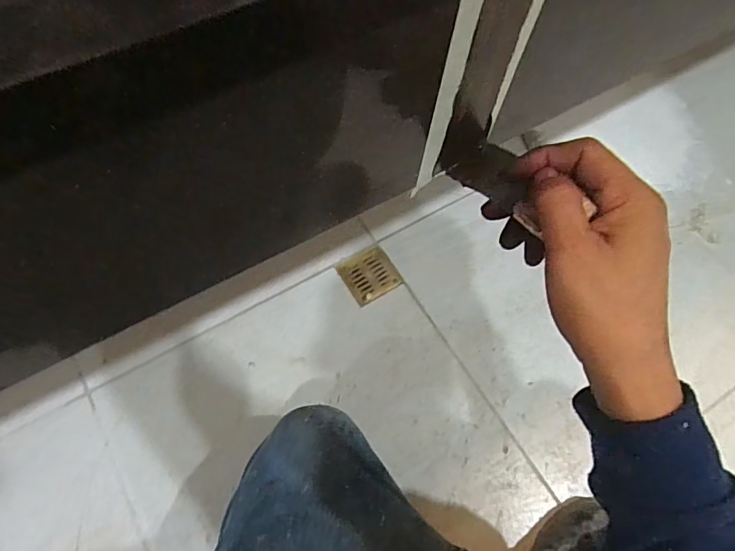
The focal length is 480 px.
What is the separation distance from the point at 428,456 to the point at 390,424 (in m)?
0.084

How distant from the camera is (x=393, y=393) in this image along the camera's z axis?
86.7cm

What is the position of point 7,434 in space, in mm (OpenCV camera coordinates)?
(-607, 269, 809)

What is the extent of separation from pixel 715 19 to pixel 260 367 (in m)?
1.522

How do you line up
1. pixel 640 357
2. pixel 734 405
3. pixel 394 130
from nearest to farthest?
pixel 640 357 → pixel 394 130 → pixel 734 405

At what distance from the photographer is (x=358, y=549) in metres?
0.483

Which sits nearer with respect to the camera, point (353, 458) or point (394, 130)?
point (394, 130)

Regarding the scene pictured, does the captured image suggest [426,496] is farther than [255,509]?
Yes

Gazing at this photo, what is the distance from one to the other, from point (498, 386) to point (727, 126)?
2.974 ft

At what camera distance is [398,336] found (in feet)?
3.001

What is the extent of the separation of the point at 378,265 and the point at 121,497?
1.988 ft

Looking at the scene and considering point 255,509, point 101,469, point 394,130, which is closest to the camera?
point 394,130

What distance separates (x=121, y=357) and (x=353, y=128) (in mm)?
766

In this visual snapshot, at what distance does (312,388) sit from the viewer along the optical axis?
870 mm

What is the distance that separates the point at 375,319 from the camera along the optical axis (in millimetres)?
930

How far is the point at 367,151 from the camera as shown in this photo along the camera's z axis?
1.000 ft

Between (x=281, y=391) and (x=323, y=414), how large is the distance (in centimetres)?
24.4

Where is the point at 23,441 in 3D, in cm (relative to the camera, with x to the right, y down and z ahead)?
(-57.6, 27.9, 80.5)

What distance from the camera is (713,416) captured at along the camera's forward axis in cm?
87.1

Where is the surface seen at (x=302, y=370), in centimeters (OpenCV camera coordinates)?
(-12.0, 17.6, 88.6)

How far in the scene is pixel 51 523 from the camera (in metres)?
0.757

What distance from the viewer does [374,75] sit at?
287mm

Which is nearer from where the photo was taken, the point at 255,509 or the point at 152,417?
the point at 255,509
